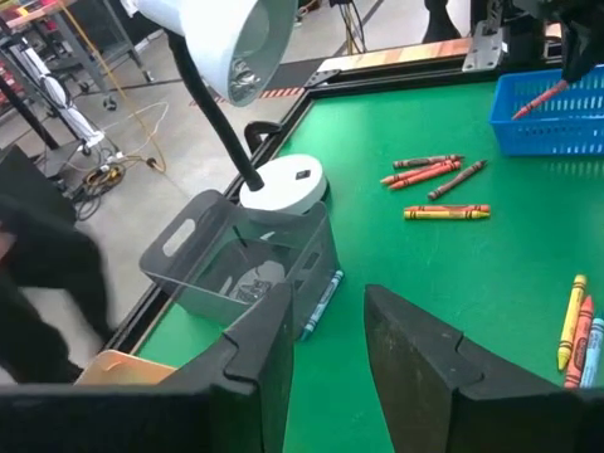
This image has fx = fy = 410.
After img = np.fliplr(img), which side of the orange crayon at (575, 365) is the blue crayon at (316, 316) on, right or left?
Right.

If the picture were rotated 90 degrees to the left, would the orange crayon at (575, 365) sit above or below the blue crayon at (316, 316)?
Above.

